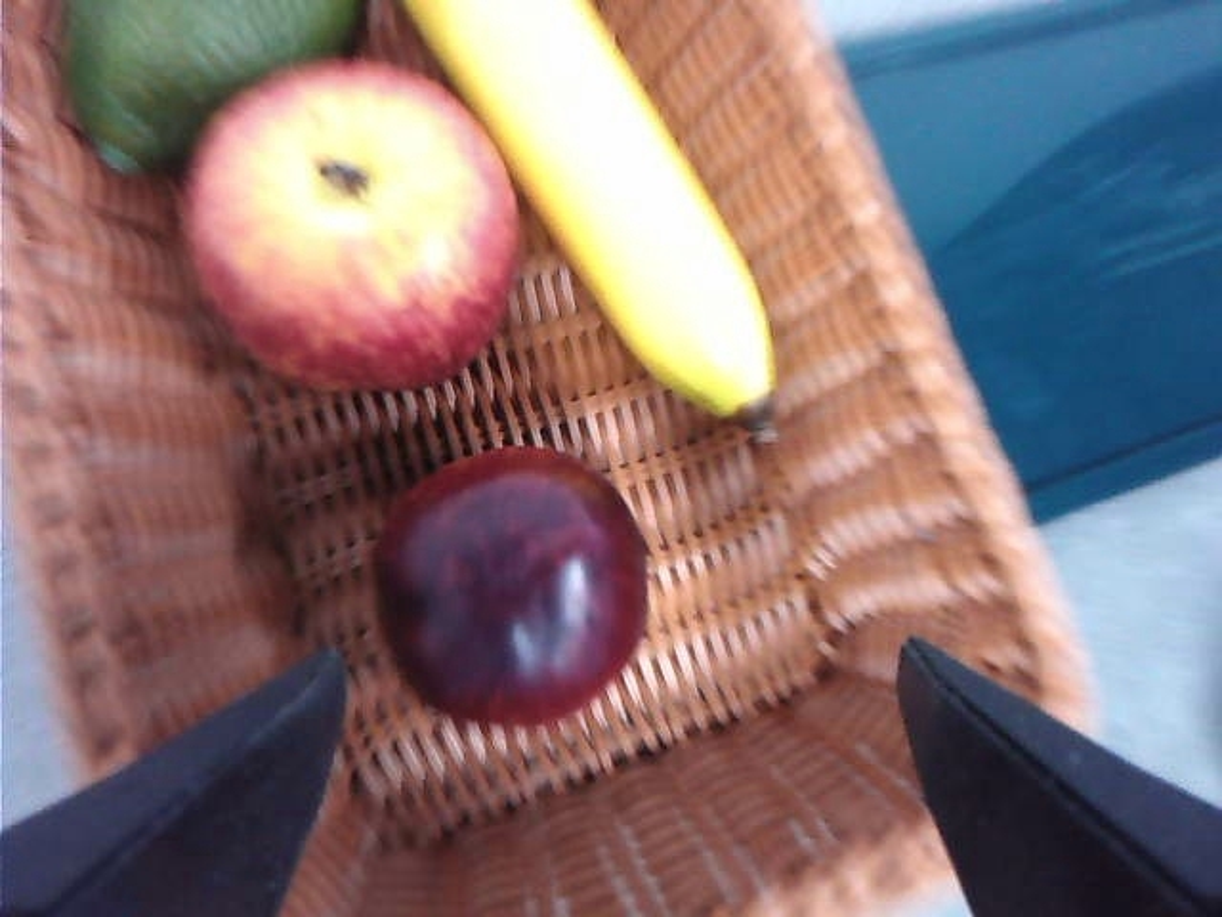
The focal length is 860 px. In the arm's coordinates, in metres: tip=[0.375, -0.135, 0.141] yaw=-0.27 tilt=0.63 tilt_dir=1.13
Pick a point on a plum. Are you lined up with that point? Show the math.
Plum: pixel (510, 583)
Where the gripper would land if lowered vertically: (602, 674)
Offset right in the picture ≈ -0.018 m
Offset up in the picture ≈ 0.018 m
Picture right, in the arm's axes = (cos(yaw), sin(yaw)) = (cos(-0.27), sin(-0.27)) = (0.964, -0.267)
Picture up, in the arm's axes = (-sin(yaw), cos(yaw)) = (0.267, 0.964)
Move = offset right × picture right + offset up × picture up = -0.018 × (0.964, -0.267) + 0.018 × (0.267, 0.964) = (-0.013, 0.022) m
Target = tip + move = (0.375, -0.135) + (-0.013, 0.022) = (0.362, -0.113) m
Distance to move = √((-0.013)² + 0.022²) = 0.026 m
Lined up (within 0.02 m)? 0.026 ≥ 0.02, so no
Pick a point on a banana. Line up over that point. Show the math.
Banana: pixel (602, 201)
Where the gripper would land if lowered vertically: (602, 674)
Offset right in the picture ≈ 0.002 m
Offset up in the picture ≈ 0.110 m
Picture right, in the arm's axes = (cos(yaw), sin(yaw)) = (cos(-0.27), sin(-0.27)) = (0.964, -0.267)
Picture up, in the arm's axes = (-sin(yaw), cos(yaw)) = (0.267, 0.964)
Move = offset right × picture right + offset up × picture up = 0.002 × (0.964, -0.267) + 0.110 × (0.267, 0.964) = (0.031, 0.106) m
Target = tip + move = (0.375, -0.135) + (0.031, 0.106) = (0.406, -0.029) m
Distance to move = √(0.031² + 0.106²) = 0.110 m
Lined up already (within 0.02 m)? 0.110 ≥ 0.02, so no
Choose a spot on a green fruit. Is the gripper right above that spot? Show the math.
Green fruit: pixel (182, 60)
Where the gripper would land if lowered vertically: (602, 674)
Offset right in the picture ≈ -0.091 m
Offset up in the picture ≈ 0.130 m
Picture right, in the arm's axes = (cos(yaw), sin(yaw)) = (cos(-0.27), sin(-0.27)) = (0.964, -0.267)
Picture up, in the arm's axes = (-sin(yaw), cos(yaw)) = (0.267, 0.964)
Move = offset right × picture right + offset up × picture up = -0.091 × (0.964, -0.267) + 0.130 × (0.267, 0.964) = (-0.053, 0.150) m
Target = tip + move = (0.375, -0.135) + (-0.053, 0.150) = (0.322, 0.015) m
Distance to move = √((-0.053)² + 0.150²) = 0.159 m
Lined up (within 0.02 m)? 0.159 ≥ 0.02, so no
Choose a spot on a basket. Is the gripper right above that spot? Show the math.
Basket: pixel (842, 518)
Where the gripper would land if lowered vertically: (602, 674)
Offset right in the picture ≈ 0.066 m
Offset up in the picture ≈ 0.040 m
Picture right, in the arm's axes = (cos(yaw), sin(yaw)) = (cos(-0.27), sin(-0.27)) = (0.964, -0.267)
Picture up, in the arm's axes = (-sin(yaw), cos(yaw)) = (0.267, 0.964)
Move = offset right × picture right + offset up × picture up = 0.066 × (0.964, -0.267) + 0.040 × (0.267, 0.964) = (0.074, 0.021) m
Target = tip + move = (0.375, -0.135) + (0.074, 0.021) = (0.449, -0.114) m
Distance to move = √(0.074² + 0.021²) = 0.077 m
Lined up (within 0.02 m)? 0.077 ≥ 0.02, so no
